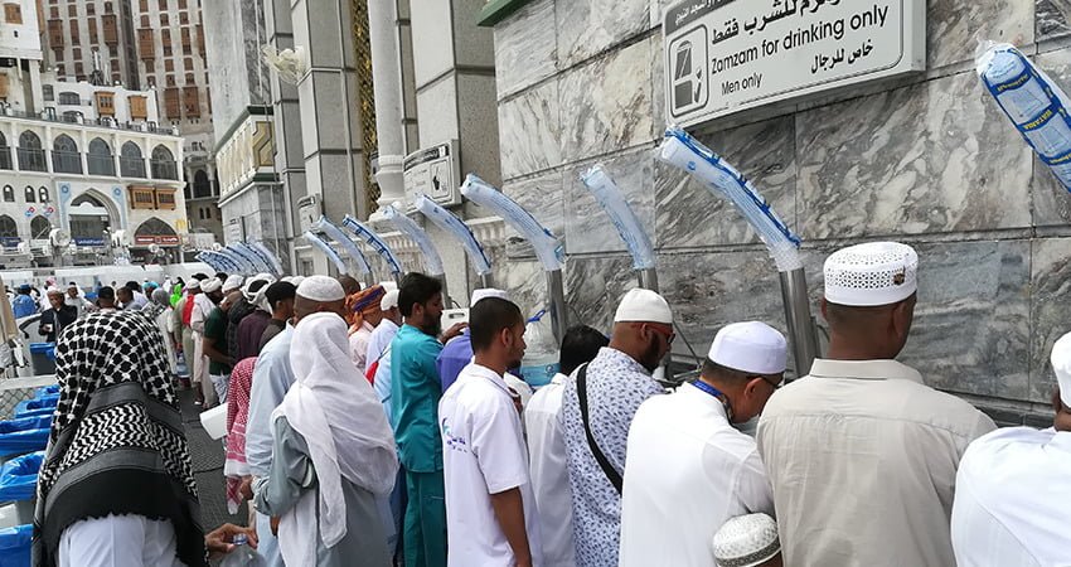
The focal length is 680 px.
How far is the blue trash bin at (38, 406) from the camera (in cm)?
493.8
